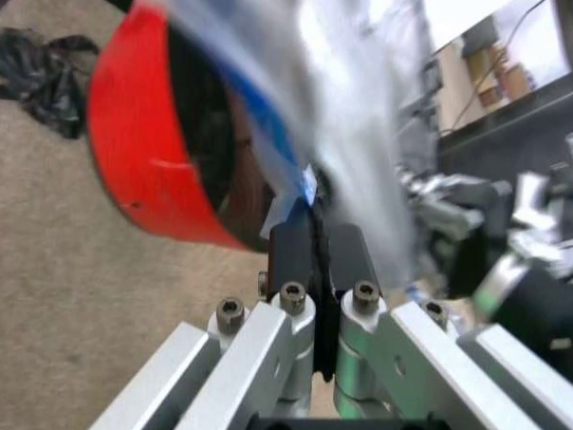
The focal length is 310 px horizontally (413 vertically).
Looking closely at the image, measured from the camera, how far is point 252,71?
0.399 ft

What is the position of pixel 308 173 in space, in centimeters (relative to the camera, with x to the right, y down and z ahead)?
(0.9, -1.3, 13.0)

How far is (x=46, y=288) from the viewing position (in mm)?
333

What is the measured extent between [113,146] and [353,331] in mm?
241

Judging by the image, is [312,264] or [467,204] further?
[467,204]

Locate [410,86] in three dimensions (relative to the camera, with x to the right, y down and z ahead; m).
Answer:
(0.114, -0.088, 0.282)

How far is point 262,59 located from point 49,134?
371mm

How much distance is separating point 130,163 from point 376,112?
19.3cm

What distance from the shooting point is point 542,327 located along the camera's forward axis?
19.4 cm

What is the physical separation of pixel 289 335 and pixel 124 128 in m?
0.209

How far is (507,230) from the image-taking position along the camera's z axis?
21.9 centimetres

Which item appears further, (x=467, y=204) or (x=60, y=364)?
(x=60, y=364)

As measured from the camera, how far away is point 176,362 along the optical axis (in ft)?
0.225

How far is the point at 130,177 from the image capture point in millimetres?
248

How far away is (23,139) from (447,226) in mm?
446

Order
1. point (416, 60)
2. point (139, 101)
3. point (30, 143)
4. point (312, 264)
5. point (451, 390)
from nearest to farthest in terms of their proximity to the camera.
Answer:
point (451, 390)
point (312, 264)
point (139, 101)
point (416, 60)
point (30, 143)

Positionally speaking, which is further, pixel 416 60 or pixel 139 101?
pixel 416 60

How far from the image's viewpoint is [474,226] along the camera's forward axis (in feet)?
0.721

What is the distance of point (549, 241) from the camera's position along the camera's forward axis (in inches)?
8.36

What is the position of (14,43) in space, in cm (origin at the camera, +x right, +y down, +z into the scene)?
(-31.9, -15.1, 35.3)

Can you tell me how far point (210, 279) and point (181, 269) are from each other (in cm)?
5.4

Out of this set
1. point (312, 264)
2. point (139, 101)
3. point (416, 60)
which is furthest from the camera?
point (416, 60)

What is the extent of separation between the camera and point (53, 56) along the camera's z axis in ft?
1.260
